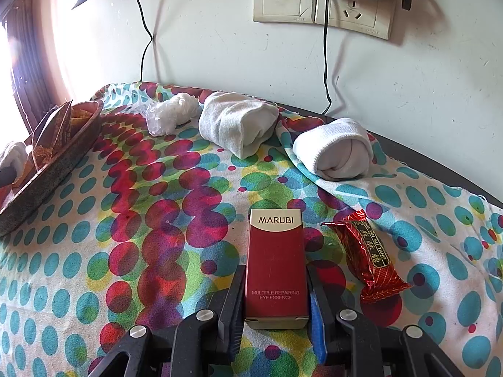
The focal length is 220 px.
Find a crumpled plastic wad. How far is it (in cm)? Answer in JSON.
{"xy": [172, 112], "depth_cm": 21.8}
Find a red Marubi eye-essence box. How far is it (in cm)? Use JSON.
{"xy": [277, 264], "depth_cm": 10.2}
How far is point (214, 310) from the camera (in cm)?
8.4
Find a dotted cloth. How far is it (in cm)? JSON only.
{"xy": [93, 260], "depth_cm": 12.7}
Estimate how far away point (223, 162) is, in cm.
19.5
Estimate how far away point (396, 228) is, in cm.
13.1
